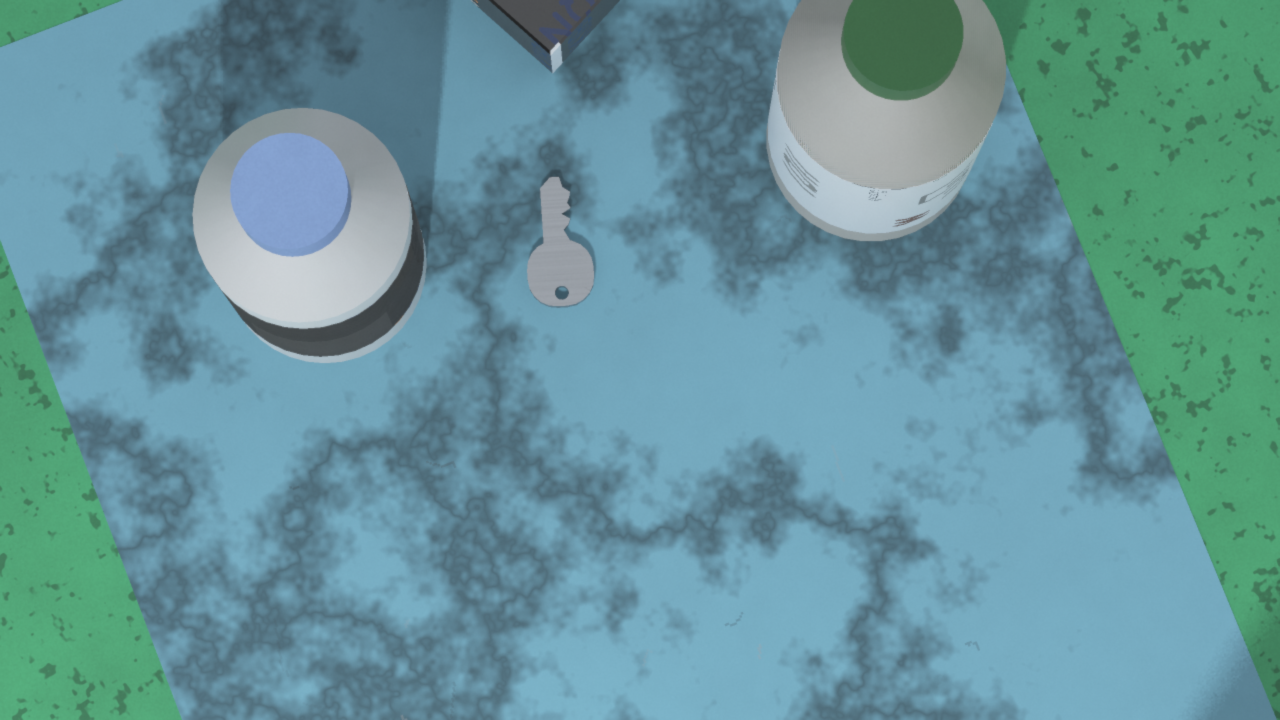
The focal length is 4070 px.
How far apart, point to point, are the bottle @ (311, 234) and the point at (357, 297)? 3.8 centimeters
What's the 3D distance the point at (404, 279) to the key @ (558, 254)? 6.8 centimeters
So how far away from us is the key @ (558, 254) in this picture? 115.4 centimeters
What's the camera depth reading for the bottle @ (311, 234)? 103.4 centimeters
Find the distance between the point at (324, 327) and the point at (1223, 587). 26.7 centimeters
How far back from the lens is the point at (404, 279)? 110.1 centimeters
